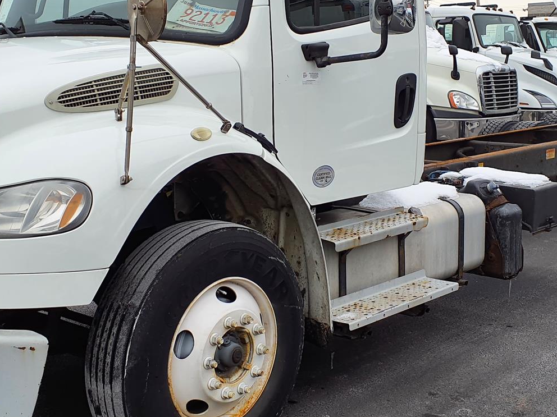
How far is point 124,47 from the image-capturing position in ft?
11.6

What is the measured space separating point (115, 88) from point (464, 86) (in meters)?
9.40

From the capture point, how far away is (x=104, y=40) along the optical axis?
3.68 metres

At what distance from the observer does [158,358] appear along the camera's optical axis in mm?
3082

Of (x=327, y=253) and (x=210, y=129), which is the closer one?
(x=210, y=129)

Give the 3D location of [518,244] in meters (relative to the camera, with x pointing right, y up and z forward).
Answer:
(1.43, -0.21, 5.18)

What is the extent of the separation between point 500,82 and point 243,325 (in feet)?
33.0

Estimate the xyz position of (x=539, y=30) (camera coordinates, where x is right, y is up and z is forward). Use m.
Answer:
(5.50, 3.75, 18.14)

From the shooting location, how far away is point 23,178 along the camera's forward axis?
2.86 metres

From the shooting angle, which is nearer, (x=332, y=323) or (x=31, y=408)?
(x=31, y=408)

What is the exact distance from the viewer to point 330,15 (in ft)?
13.0

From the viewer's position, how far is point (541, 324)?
5.38 meters

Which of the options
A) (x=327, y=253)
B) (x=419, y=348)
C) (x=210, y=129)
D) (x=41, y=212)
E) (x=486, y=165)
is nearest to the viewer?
(x=41, y=212)

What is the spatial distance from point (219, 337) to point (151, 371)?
1.09ft

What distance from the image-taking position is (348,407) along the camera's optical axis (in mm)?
4108

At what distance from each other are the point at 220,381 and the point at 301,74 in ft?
4.61

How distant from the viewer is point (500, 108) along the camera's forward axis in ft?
41.1

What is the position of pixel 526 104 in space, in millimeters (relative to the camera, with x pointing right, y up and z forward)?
(4472, 1886, 15585)

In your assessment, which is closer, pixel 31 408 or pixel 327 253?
pixel 31 408

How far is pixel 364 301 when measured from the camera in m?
4.13

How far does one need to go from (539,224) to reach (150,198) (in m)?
3.37

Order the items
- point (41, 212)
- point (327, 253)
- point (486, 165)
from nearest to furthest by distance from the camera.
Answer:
point (41, 212), point (327, 253), point (486, 165)

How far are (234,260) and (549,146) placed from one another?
4399mm
